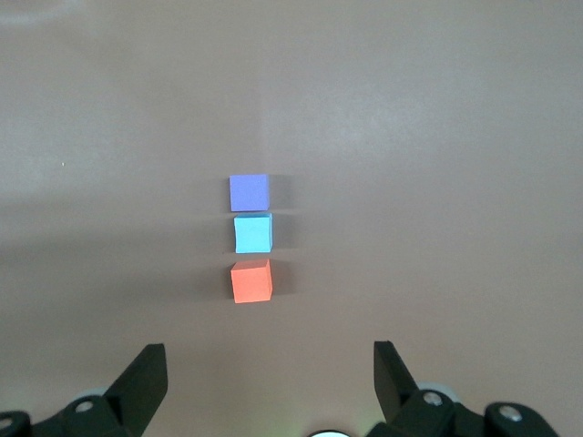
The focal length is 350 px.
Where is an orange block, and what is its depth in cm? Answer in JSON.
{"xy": [250, 275], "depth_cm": 61.3}
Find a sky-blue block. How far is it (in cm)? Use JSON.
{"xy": [253, 228], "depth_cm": 59.8}
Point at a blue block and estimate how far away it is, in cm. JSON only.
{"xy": [250, 188], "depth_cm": 58.7}
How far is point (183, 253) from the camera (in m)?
0.668
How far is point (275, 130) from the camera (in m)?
0.628
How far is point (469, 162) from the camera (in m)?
0.632
